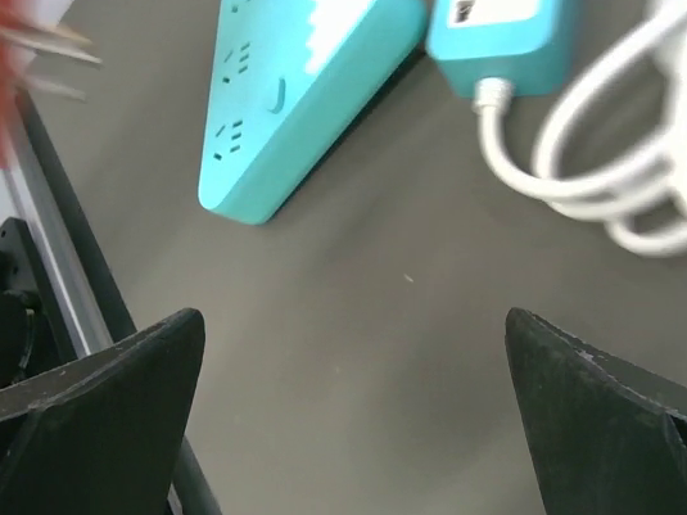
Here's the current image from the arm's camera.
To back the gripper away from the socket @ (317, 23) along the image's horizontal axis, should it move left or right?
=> right
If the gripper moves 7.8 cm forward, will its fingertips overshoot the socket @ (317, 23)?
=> no
